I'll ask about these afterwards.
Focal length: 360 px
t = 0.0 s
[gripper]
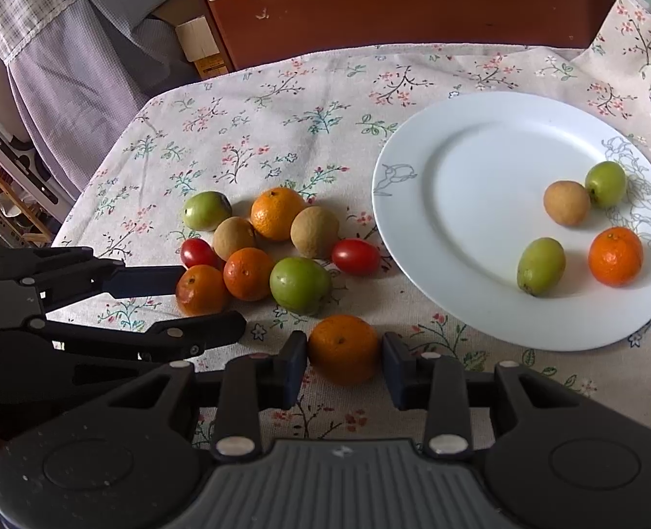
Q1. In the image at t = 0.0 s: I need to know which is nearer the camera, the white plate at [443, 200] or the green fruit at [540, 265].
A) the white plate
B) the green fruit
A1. B) the green fruit

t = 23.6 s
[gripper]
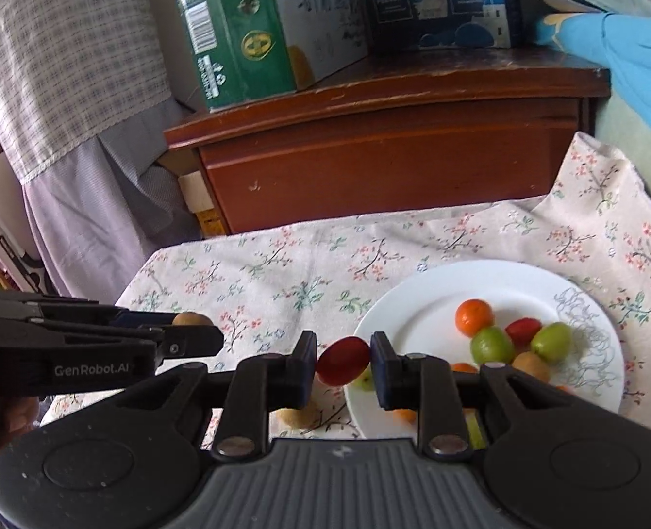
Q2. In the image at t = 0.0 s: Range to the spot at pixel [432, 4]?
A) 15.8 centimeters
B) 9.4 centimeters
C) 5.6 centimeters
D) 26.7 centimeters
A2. D) 26.7 centimeters

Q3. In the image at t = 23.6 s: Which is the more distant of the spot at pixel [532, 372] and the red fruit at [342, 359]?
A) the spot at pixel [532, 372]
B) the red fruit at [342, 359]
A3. A) the spot at pixel [532, 372]

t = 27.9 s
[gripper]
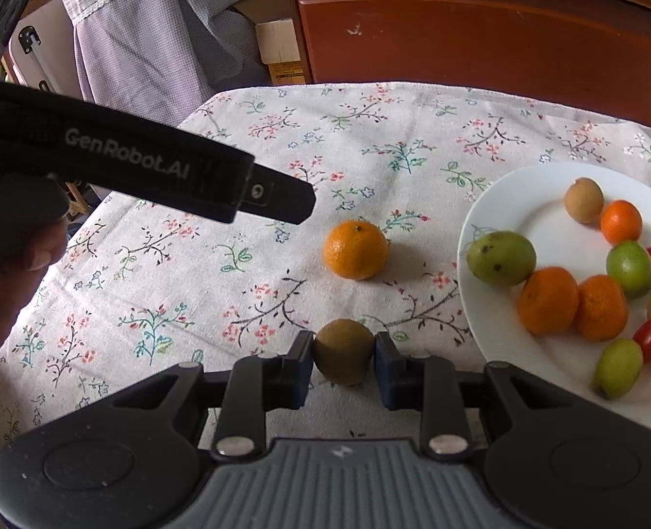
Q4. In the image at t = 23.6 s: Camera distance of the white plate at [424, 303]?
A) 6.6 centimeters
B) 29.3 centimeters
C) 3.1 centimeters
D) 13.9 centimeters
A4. B) 29.3 centimeters

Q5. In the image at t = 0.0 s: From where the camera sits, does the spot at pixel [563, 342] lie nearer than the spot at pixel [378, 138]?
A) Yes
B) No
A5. A) Yes

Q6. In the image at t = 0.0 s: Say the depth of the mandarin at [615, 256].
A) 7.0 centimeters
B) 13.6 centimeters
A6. B) 13.6 centimeters

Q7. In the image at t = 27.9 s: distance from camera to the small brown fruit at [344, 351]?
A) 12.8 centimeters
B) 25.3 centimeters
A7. A) 12.8 centimeters

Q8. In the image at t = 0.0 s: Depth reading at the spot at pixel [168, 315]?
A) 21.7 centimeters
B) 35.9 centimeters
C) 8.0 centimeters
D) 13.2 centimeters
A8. A) 21.7 centimeters

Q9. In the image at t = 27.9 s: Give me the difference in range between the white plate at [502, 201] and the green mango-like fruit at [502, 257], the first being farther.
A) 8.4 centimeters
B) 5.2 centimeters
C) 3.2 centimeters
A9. B) 5.2 centimeters

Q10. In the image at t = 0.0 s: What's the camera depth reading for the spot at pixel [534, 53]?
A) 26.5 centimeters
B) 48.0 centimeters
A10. A) 26.5 centimeters

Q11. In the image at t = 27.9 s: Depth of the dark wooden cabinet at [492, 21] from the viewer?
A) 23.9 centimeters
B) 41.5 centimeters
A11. A) 23.9 centimeters

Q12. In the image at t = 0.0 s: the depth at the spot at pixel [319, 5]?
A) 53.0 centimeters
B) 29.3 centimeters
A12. B) 29.3 centimeters

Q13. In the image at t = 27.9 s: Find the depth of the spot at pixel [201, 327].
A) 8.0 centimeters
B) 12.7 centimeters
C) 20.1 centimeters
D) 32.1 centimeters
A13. C) 20.1 centimeters

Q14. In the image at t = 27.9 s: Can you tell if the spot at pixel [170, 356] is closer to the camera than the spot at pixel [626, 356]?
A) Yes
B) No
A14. B) No

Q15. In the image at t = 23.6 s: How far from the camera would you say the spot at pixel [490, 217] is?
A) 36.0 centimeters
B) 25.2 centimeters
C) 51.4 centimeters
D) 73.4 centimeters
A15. A) 36.0 centimeters

